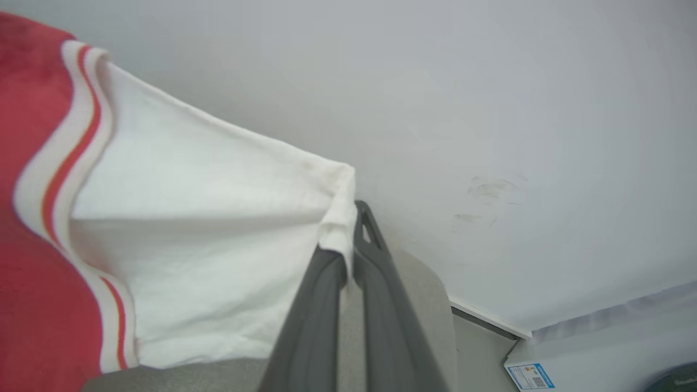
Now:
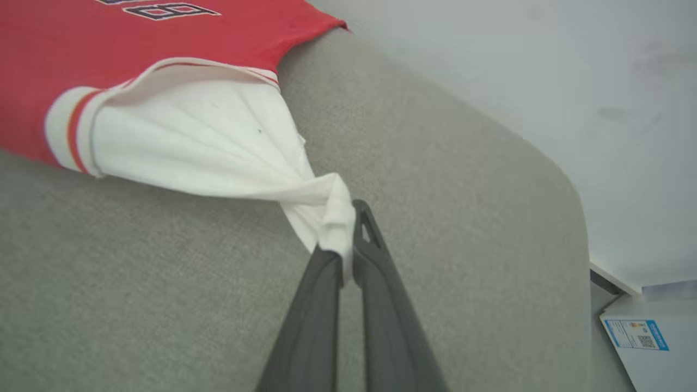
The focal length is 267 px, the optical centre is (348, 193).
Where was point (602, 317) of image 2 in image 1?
[505, 364]
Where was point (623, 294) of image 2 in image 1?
[519, 339]
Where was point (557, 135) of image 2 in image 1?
[434, 233]
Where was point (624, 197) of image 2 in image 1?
[493, 271]
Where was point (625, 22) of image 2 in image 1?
[456, 167]
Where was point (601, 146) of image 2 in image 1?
[465, 239]
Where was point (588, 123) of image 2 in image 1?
[451, 225]
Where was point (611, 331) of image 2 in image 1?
[514, 377]
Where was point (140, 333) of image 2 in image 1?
out of view
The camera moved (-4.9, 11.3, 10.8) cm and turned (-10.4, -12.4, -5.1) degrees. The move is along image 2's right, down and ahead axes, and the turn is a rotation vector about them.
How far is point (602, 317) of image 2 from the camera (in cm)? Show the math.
Match in image 1: (505, 364)
Lens distortion: too large to triangulate
Depth by eye ≈ 67.8 cm
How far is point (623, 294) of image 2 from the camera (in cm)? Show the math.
Match in image 1: (519, 339)
Lens distortion: too large to triangulate
Depth by eye ≈ 71.8 cm
